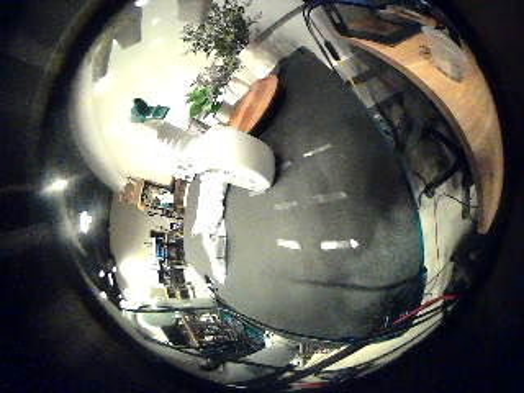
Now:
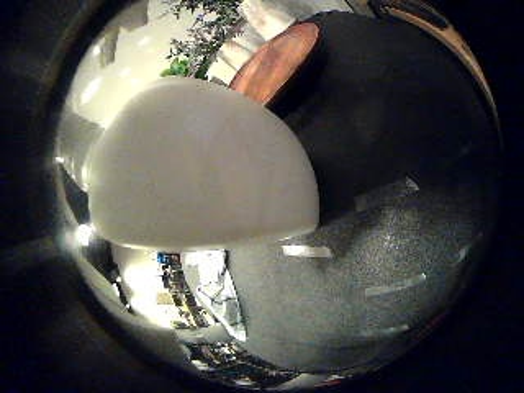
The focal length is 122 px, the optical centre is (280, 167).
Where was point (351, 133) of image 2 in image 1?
[277, 144]
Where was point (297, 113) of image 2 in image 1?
[263, 134]
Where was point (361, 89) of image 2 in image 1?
[287, 123]
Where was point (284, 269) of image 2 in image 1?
[249, 203]
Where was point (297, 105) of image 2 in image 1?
[264, 130]
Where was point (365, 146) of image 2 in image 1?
[280, 149]
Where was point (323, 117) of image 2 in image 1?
[271, 136]
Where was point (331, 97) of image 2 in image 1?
[276, 127]
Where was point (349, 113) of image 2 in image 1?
[279, 135]
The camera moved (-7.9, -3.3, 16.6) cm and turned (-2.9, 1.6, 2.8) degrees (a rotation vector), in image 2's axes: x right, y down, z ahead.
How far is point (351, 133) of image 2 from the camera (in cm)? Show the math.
Match in image 1: (277, 144)
Lens distortion: too large to triangulate
Depth ≈ 9.8 cm
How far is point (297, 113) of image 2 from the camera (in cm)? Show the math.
Match in image 1: (263, 134)
Lens distortion: small
Corrected for the turn = (263, 134) rotated by (2.9, -1.6, -2.8) degrees = (257, 128)
Shift in x = 257 - 297 = -40 px
Pixels from centre = 257 - 280 = -23 px
Depth = (focal length × move right - pixels from centre × move ahead) / shift = (122 × (-7.9) - (-23) × 16.6) / (-40) = (-963.8 - (-381.8)) / (-40) = -582 / (-40) = 14.6 cm
